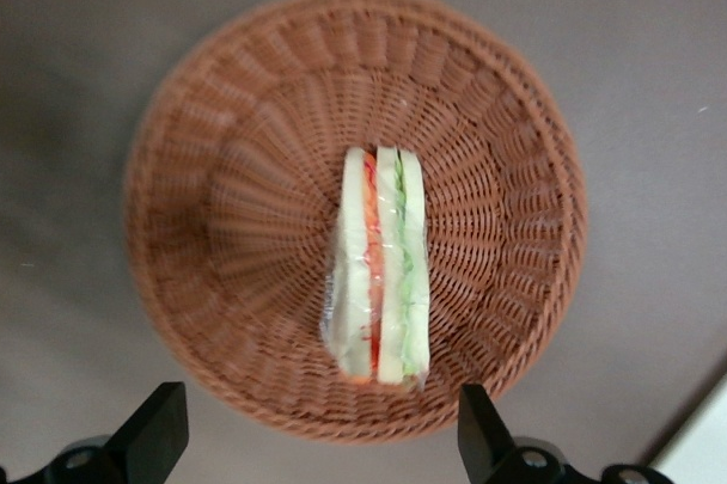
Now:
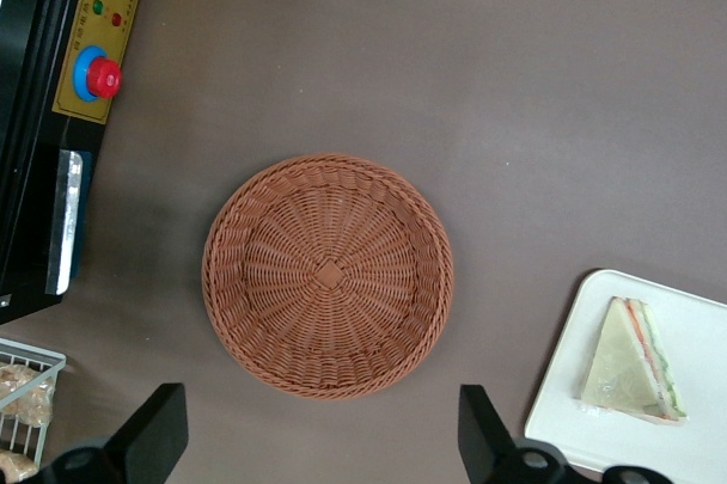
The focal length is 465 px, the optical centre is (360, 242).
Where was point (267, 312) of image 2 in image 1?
[233, 267]
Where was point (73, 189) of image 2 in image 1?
out of view
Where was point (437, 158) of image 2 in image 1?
[587, 69]
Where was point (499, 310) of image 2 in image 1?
[611, 349]
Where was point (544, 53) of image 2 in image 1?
out of view
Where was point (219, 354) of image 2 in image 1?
[140, 316]
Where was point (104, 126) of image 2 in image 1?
out of view
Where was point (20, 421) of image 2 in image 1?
out of view
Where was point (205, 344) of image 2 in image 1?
[120, 295]
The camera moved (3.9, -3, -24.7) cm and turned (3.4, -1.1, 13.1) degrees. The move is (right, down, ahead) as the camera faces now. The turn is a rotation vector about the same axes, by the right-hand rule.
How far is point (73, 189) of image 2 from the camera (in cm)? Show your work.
In image 1: out of view, so can't triangulate
Depth by eye ≈ 46.8 cm
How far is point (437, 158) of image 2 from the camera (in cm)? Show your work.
In image 1: (587, 69)
Lens distortion: small
Without the rotation = (587, 69) rotated by (-3.4, 1.1, -13.1) degrees = (551, 51)
Shift in x = 551 − 437 = 114 px
Pixels from centre = 551 − 360 = 191 px
Depth = (focal length × move right − pixels from centre × move ahead) ÷ shift = (465 × 3.9 − 191 × (-24.7)) ÷ 114 = (1813.5 − (-4717.7)) ÷ 114 = 6531.2 ÷ 114 = 57.3 cm
